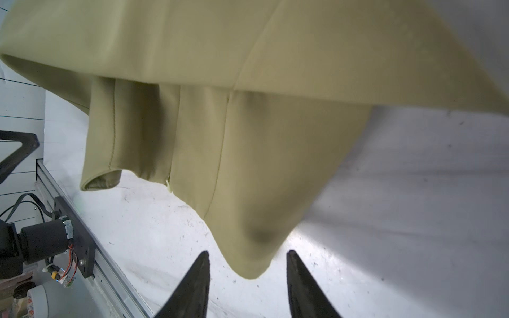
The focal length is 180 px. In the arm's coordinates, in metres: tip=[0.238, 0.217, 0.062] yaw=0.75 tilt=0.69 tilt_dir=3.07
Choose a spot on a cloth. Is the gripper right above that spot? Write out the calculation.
Cloth: at (161, 63)
Where the gripper would land: (276, 234)
Offset right in the picture ≈ -0.049 m
Offset up in the picture ≈ 0.103 m
Picture right, in the arm's axes = (cos(yaw), sin(yaw)) = (cos(0.75), sin(0.75)) = (0.732, 0.682)
Picture up, in the arm's axes = (-sin(yaw), cos(yaw)) = (-0.682, 0.732)
Move = offset right × picture right + offset up × picture up = -0.049 × (0.732, 0.682) + 0.103 × (-0.682, 0.732) = (-0.106, 0.042) m
New position = tip + move = (0.238, 0.217) + (-0.106, 0.042) = (0.132, 0.259) m
Length of the move = √((-0.106)² + 0.042²) = 0.114 m
Lined up (within 0.02 m)? 0.114 ≥ 0.02, so no
